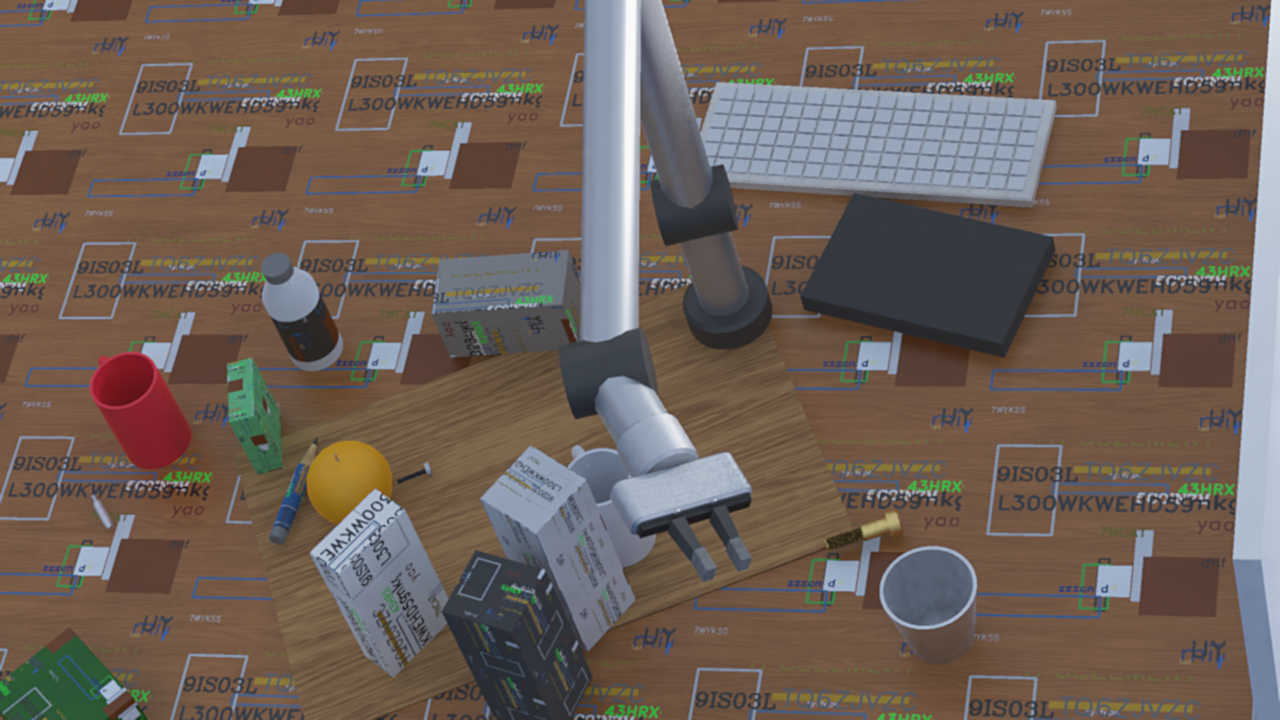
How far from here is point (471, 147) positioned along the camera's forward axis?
11.316 ft

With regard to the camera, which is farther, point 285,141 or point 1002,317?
point 285,141

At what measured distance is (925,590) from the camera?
2.960m

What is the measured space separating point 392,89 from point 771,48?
414mm

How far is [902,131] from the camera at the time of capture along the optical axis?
3309 mm

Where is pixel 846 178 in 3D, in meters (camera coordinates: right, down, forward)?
(0.207, -0.182, 3.288)

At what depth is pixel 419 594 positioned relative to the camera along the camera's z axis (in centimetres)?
303.2

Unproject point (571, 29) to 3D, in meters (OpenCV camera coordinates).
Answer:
(-0.073, -0.354, 3.520)

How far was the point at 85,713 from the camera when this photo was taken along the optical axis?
10.013 feet

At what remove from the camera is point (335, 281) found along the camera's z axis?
11.086ft

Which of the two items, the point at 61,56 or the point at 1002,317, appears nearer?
the point at 1002,317

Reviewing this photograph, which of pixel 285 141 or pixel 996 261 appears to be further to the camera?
pixel 285 141

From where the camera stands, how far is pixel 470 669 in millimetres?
2948

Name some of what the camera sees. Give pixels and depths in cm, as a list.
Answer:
- bottle (299, 314): 324.3 cm
- box (517, 640): 285.6 cm

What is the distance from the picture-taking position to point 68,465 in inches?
130.32

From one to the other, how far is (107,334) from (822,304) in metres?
0.759

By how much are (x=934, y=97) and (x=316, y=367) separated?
68.3cm

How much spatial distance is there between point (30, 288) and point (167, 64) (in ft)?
1.050
